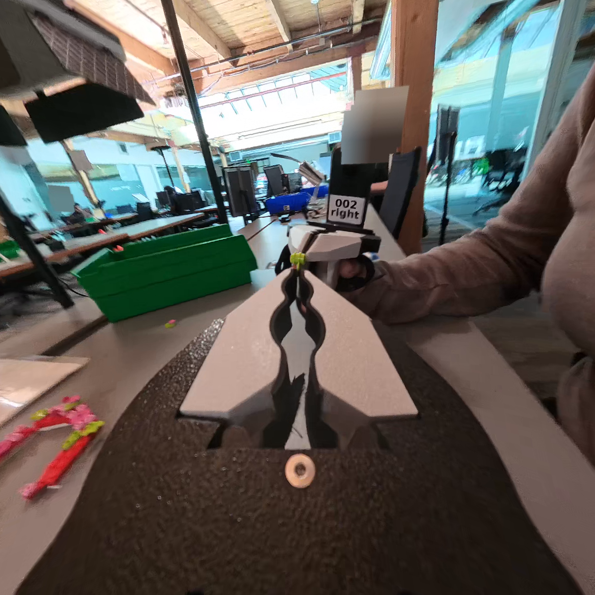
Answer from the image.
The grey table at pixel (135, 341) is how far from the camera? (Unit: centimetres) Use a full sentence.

Seen from the camera, the grey table at pixel (135, 341) lies at a depth of 37.5 centimetres.

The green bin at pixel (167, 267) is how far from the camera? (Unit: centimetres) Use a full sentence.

Seen from the camera, the green bin at pixel (167, 267) lies at a depth of 43.9 centimetres.

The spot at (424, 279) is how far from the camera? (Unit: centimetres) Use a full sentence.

Seen from the camera, the spot at (424, 279) lies at a depth of 29.7 centimetres.

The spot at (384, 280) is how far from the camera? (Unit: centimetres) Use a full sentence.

Seen from the camera, the spot at (384, 280) lies at a depth of 29.0 centimetres.

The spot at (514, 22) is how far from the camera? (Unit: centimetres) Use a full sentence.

Seen from the camera, the spot at (514, 22) lies at a depth of 372.3 centimetres.

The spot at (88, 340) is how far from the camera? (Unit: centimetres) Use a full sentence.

Seen from the camera, the spot at (88, 340) lies at a depth of 40.1 centimetres.

